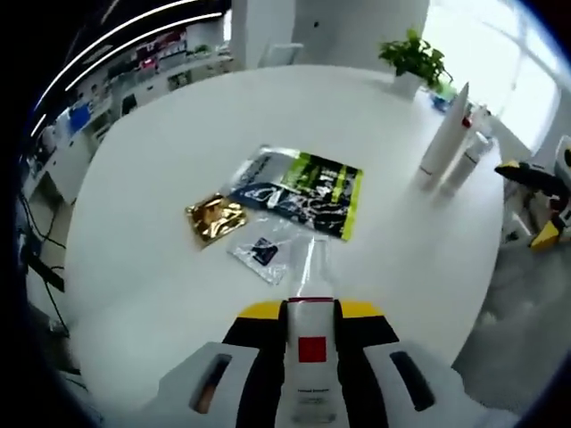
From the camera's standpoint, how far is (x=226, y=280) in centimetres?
16.0

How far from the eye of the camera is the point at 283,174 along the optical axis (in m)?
0.241

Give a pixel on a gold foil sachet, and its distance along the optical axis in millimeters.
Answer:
[215,218], 196 millimeters

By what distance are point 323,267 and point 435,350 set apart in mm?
163

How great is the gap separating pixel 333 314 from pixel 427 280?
0.470 feet

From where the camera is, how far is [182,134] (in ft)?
1.000

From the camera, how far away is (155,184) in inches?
8.72

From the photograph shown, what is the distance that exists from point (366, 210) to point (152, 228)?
0.269 meters

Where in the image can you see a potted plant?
(413, 61)

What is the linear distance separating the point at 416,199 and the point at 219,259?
267mm

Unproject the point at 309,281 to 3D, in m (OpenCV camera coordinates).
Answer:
(0.003, 0.038, 0.112)

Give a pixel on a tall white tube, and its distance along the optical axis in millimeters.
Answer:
[443, 134], 177 millimeters

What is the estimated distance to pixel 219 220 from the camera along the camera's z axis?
0.638ft

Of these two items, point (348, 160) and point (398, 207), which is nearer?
point (398, 207)

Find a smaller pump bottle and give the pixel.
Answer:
(470, 159)

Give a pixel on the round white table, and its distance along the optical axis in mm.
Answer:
(161,267), 156 mm

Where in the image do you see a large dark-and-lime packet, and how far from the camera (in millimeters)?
(303, 190), 228 millimeters

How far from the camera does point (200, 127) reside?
31.9 centimetres

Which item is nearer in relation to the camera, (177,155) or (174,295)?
(174,295)

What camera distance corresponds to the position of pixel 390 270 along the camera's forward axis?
0.584 feet

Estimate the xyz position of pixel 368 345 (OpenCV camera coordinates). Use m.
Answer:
(0.026, 0.051, 0.061)

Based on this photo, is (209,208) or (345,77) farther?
(345,77)

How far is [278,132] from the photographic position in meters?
0.308
